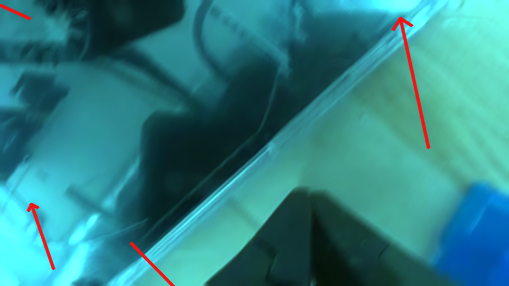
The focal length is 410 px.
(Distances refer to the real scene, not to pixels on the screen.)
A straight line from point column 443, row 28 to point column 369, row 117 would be 2.7 cm long.
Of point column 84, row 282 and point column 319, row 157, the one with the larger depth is point column 84, row 282.
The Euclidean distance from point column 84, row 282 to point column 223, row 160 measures 6.8 cm.
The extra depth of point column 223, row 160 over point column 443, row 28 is 2.6 cm.
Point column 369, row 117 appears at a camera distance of 10.3 cm.
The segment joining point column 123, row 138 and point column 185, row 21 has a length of 4.1 cm.
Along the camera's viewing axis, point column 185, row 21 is 11.6 cm out.
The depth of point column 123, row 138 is 12.9 cm.
